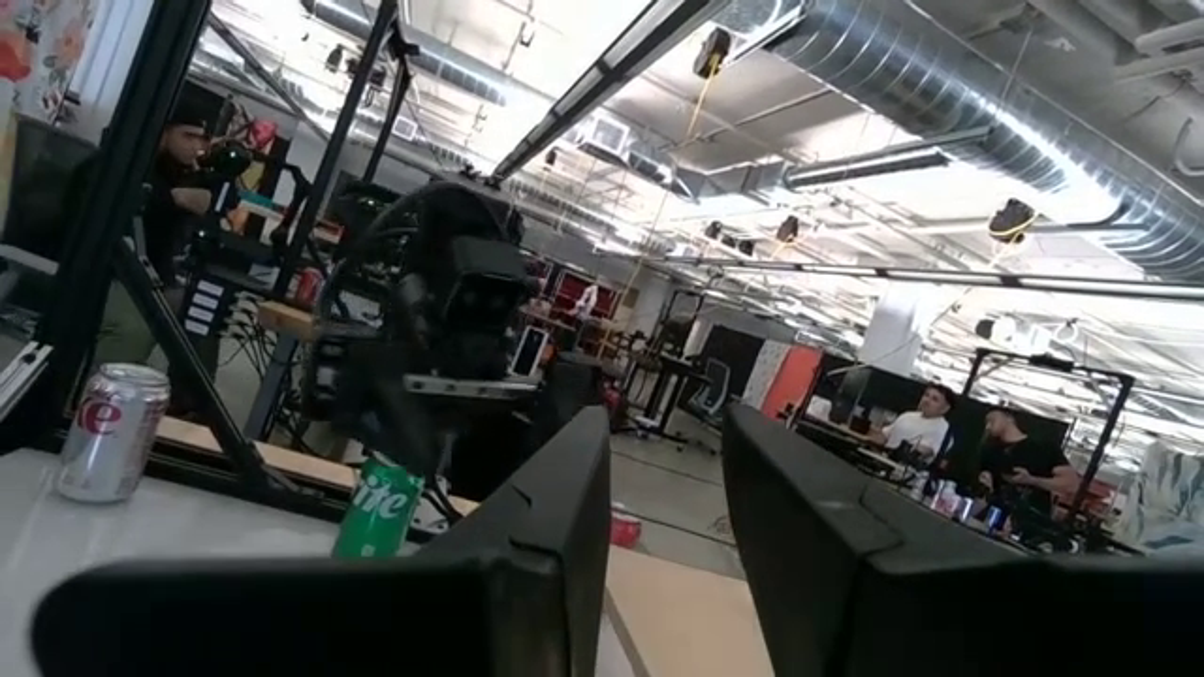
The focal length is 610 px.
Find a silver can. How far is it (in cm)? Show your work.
Position in the image: (126, 392)
Edge pixels: (88, 500), (136, 366)
Size in the image = sqrt((136 - 88)^2 + (500 - 366)^2) = 142 px
True size ≈ 12.9 cm
Distance from the camera = focal length * true size / size in the image = 610 * 12.9 / 142 = 55.4 cm
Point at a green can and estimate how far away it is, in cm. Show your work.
Position in the image: (373, 527)
Edge pixels: (352, 503), (409, 525)
Size in the image = sqrt((409 - 352)^2 + (525 - 503)^2) = 61 px
True size ≈ 6.0 cm
Distance from the camera = focal length * true size / size in the image = 610 * 6.0 / 61 = 60.0 cm
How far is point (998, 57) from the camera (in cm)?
296.2
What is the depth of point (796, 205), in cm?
546.9
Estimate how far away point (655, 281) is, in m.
5.504
